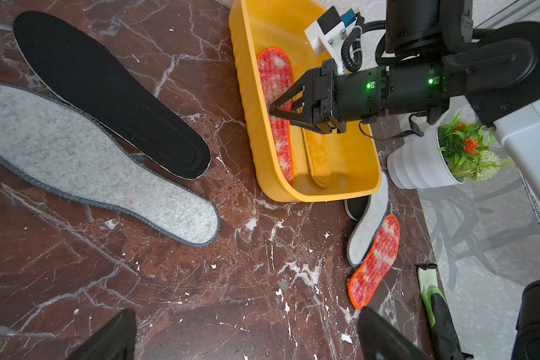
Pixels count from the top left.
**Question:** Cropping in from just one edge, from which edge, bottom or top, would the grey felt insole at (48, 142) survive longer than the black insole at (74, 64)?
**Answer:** top

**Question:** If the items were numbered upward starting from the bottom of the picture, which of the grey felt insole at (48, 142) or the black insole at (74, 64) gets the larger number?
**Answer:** the black insole

